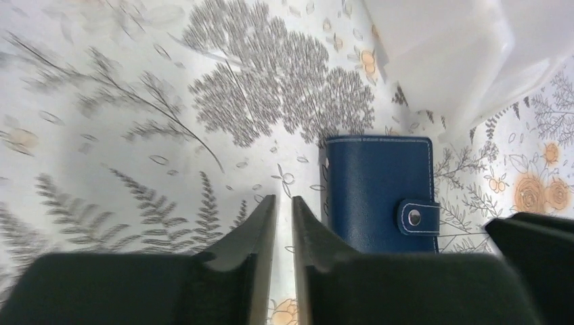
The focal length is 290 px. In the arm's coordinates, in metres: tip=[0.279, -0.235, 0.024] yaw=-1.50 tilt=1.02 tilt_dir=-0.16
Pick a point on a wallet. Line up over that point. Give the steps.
Wallet: pixel (383, 206)
Where the gripper would land: (270, 201)
Error right in the image ≈ 0.065 m
Error up in the image ≈ -0.004 m
Image right, in the arm's axes = (cos(yaw), sin(yaw)) = (cos(-1.50), sin(-1.50)) = (0.071, -0.997)
Image up, in the arm's axes = (-sin(yaw), cos(yaw)) = (0.997, 0.071)
Move = error right · image right + error up · image up = 0.065 · (0.071, -0.997) + (-0.004) · (0.997, 0.071) = (0.001, -0.065) m
New position = tip + move = (0.279, -0.235) + (0.001, -0.065) = (0.280, -0.300) m
Length of the move = √(0.001² + (-0.065)²) = 0.065 m
Already lined up (within 0.02 m)? 0.065 ≥ 0.02, so no
